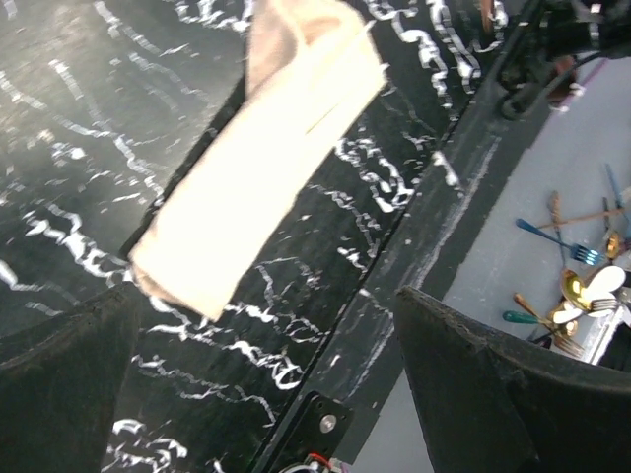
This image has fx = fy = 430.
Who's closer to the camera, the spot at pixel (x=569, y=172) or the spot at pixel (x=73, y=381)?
The closer one is the spot at pixel (x=73, y=381).
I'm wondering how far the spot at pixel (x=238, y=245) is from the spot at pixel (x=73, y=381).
I'd say 0.238 meters.
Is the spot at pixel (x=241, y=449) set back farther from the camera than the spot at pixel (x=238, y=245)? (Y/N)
Y
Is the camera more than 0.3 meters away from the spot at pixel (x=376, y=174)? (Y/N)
Y
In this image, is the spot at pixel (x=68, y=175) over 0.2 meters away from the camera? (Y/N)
Y
